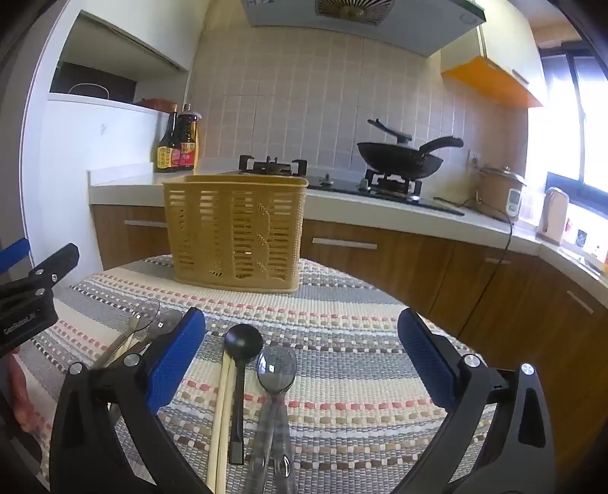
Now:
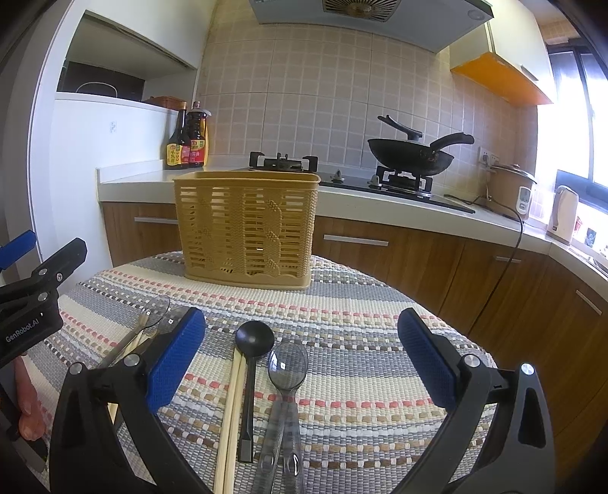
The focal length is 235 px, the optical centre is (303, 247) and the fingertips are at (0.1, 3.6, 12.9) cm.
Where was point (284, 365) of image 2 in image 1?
[273, 368]
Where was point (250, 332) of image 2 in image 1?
[239, 335]
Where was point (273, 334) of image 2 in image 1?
[262, 337]
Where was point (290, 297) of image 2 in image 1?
[278, 300]
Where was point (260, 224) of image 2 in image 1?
[249, 228]
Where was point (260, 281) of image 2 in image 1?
[249, 285]
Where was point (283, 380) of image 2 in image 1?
[272, 382]
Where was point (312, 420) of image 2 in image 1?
[302, 422]
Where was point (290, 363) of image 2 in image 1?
[278, 365]
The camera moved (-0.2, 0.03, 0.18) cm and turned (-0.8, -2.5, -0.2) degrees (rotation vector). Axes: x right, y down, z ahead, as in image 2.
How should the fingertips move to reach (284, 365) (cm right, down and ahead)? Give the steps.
Match in image 1: (273, 368)
Lens distortion: too large to triangulate
Depth ≈ 19.0 cm
Right of the camera ≈ -1.7 cm
Down from the camera ≈ 10.6 cm
Offset = (right, down, depth) - fingertips = (-1.7, 10.6, 19.0) - (0.1, 3.6, 12.9) = (-1.8, 7.0, 6.1) cm
Would the fingertips close on that exact spot? no
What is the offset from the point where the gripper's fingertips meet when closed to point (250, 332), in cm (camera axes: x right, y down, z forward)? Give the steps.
Match in image 1: (239, 335)
Lens distortion: small
With the camera's turn undone = (239, 335) rotated by (0.8, 2.5, 0.2) degrees = (250, 330)
Shift in y = 330 - 332 = -2 px, too small to triangulate
Depth ≈ 21.3 cm
Right of the camera ≈ -5.2 cm
Down from the camera ≈ 8.3 cm
Offset = (right, down, depth) - fingertips = (-5.2, 8.3, 21.3) - (0.1, 3.6, 12.9) = (-5.3, 4.7, 8.4) cm
Would the fingertips close on that exact spot? no
